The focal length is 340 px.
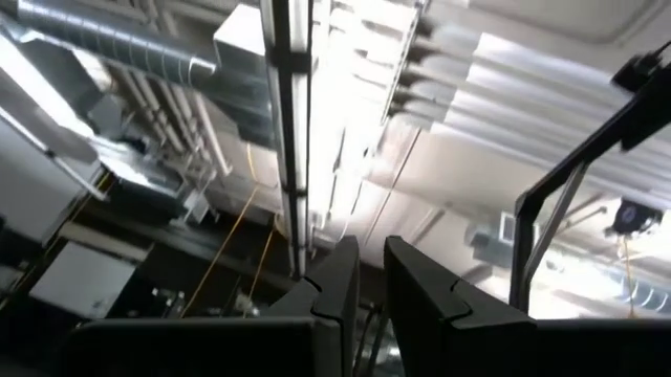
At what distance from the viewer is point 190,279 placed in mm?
4578

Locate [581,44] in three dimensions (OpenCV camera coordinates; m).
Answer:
(1.006, -0.612, 1.394)

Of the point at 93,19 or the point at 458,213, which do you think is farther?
the point at 458,213

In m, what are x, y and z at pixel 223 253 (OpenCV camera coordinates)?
(-1.639, 0.885, 4.821)

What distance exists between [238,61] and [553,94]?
1.562 metres

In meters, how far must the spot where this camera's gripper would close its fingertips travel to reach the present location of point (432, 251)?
4.148

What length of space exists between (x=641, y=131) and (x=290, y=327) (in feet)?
2.643

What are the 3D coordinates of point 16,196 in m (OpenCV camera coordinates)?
(-3.679, 0.052, 3.830)

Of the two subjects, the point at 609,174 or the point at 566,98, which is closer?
the point at 566,98

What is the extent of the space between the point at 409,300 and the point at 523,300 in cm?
85.7

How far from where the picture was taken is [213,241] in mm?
4882

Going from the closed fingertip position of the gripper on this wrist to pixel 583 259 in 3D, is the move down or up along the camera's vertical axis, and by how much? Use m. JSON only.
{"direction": "down", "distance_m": 0.563}

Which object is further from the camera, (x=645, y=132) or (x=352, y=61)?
(x=352, y=61)

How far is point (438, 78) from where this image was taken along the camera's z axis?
1714 millimetres

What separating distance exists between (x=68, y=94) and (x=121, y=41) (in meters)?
1.304

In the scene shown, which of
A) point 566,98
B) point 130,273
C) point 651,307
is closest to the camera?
point 566,98

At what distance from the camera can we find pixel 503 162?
2486mm

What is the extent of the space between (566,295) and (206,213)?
4590 mm

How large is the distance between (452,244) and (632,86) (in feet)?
10.924

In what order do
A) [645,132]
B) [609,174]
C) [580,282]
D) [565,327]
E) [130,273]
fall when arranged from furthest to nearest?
[130,273], [580,282], [609,174], [645,132], [565,327]

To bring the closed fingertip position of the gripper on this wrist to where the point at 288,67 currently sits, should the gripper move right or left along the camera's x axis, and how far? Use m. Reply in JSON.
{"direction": "left", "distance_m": 0.229}

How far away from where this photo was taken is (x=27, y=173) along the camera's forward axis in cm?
385.1

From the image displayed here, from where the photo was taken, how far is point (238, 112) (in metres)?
2.182

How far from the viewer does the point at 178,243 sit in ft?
15.671

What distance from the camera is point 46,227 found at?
4326 millimetres

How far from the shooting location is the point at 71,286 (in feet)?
14.128

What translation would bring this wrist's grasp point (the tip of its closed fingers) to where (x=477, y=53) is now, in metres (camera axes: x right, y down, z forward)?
(0.616, -0.643, 1.417)
